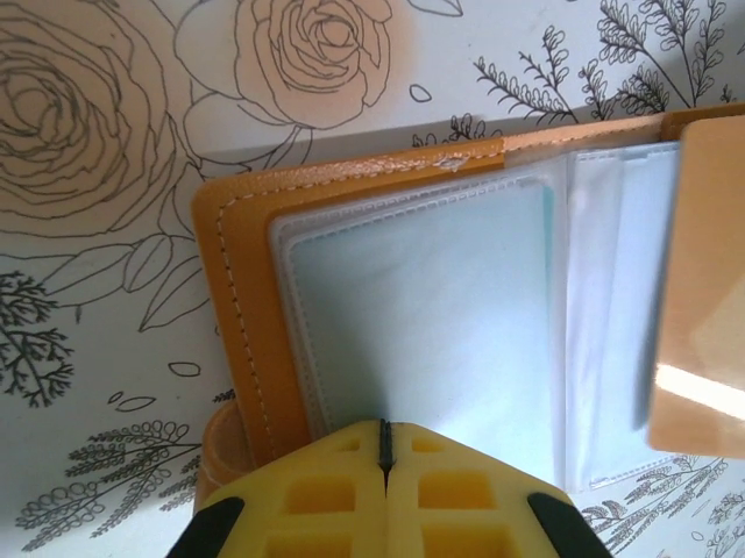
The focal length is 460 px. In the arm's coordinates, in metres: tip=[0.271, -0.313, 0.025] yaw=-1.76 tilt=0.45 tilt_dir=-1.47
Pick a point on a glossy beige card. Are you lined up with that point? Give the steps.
Glossy beige card: pixel (696, 417)
Where the gripper would land: (366, 419)
Gap right in the picture ≈ 0.095 m
Gap up in the picture ≈ -0.019 m
Picture right, in the arm's axes = (cos(yaw), sin(yaw)) = (cos(-1.76), sin(-1.76)) = (-0.188, -0.982)
Picture up, in the arm's axes = (-sin(yaw), cos(yaw)) = (0.982, -0.188)
Move = gap right * picture right + gap up * picture up = 0.095 * (-0.188, -0.982) + (-0.019) * (0.982, -0.188) = (-0.037, -0.090) m
Goal = tip + move = (0.271, -0.313) + (-0.037, -0.090) = (0.234, -0.403) m
Distance to move = sqrt((-0.037)^2 + (-0.090)^2) = 0.097 m
Lined up (within 0.02 m)? 0.097 >= 0.02, so no
